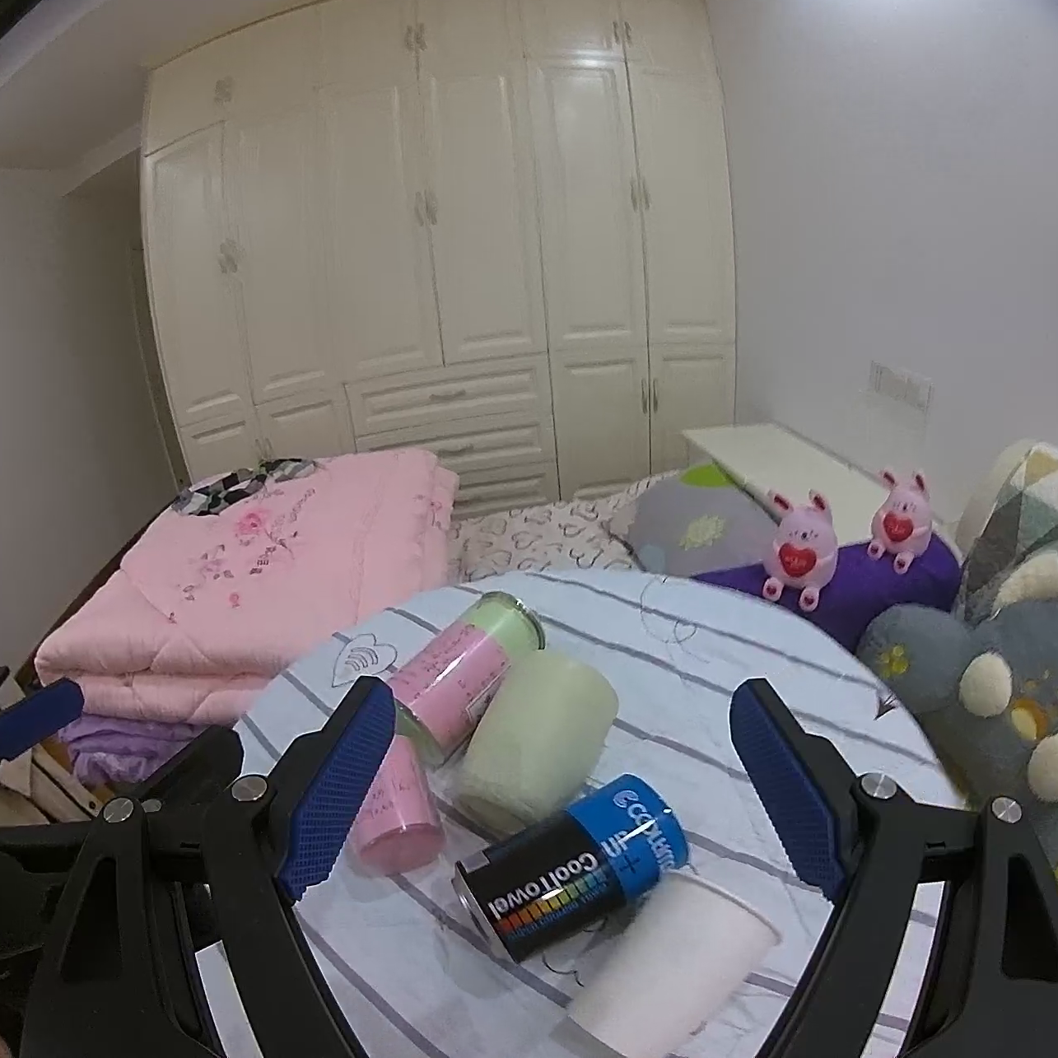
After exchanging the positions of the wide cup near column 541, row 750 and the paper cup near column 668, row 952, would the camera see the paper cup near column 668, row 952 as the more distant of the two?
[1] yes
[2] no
[1] yes

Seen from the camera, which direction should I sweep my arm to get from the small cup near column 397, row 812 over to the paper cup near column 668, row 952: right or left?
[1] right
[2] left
[1] right

